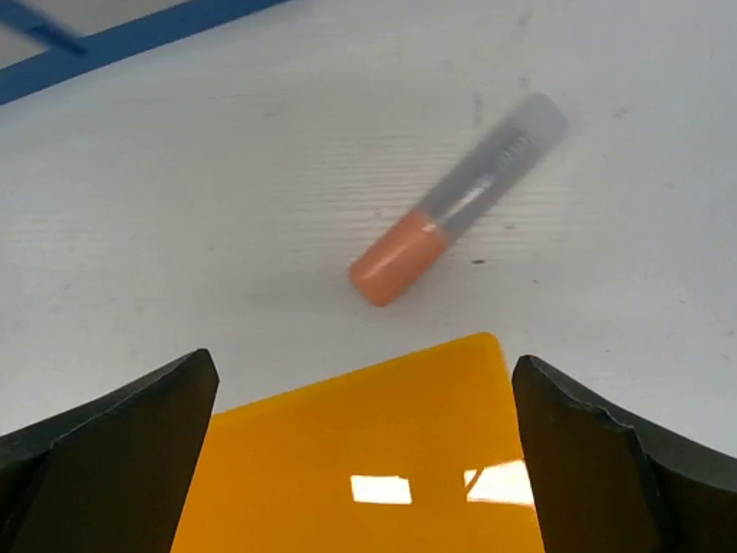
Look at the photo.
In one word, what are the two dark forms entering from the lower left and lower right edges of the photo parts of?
Gripper
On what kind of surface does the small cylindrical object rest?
It rests on a flat, whitish surface with some small dark marks.
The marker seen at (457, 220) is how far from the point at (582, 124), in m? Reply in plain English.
approx 0.071 meters
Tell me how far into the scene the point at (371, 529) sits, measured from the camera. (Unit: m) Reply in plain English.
It's 0.268 meters away.
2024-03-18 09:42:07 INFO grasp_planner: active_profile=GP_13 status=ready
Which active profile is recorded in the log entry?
The recorded active profile is GP_13.
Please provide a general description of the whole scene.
A short cylinder, part orange and part translucent grey, lies diagonally on a pale surface. Below it is a glossy orange object with bright reflections, positioned between two dark gripper fingers. A blue strip crosses the upper left corner.
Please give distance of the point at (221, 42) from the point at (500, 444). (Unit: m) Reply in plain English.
It's about 0.229 meters.
